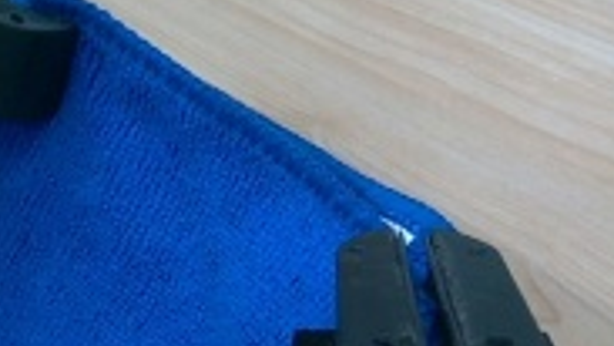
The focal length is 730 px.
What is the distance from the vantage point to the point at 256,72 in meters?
0.303

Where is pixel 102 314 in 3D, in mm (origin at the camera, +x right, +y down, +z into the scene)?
(-39, 27, 141)

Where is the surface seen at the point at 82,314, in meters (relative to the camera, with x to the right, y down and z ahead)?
(-0.044, 0.028, 0.145)

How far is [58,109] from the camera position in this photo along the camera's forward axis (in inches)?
6.13

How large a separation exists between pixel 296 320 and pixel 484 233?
0.125m

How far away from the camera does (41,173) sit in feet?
0.516

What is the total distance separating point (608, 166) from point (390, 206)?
148 mm

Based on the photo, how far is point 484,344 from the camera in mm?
74

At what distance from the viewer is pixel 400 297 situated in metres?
0.084

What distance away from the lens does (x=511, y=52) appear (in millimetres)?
288

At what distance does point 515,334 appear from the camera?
0.075 metres

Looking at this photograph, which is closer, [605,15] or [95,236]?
[95,236]

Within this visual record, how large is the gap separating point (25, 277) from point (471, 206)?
139 mm

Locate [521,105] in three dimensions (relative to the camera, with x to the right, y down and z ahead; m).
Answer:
(0.079, -0.024, 0.266)

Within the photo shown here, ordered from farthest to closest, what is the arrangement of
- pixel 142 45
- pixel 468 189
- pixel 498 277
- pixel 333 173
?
1. pixel 468 189
2. pixel 142 45
3. pixel 333 173
4. pixel 498 277

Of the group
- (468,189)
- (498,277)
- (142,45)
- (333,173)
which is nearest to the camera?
(498,277)

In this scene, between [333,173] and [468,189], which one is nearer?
[333,173]

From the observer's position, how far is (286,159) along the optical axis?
12.9 cm

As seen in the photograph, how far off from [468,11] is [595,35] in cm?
5.3

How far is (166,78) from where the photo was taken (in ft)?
0.477

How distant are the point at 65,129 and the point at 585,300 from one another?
5.74 inches

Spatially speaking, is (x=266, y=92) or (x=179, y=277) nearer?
(x=179, y=277)

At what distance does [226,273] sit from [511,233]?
125mm
